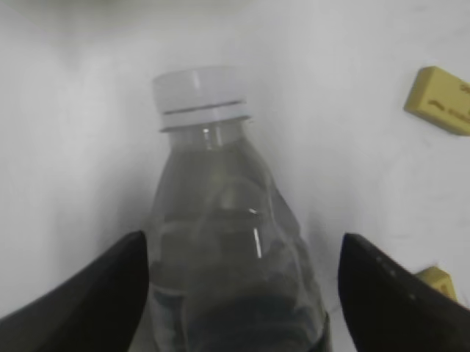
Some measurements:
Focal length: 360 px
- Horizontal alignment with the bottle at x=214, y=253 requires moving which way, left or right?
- Left
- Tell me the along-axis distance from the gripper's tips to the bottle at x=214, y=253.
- 1.4 cm
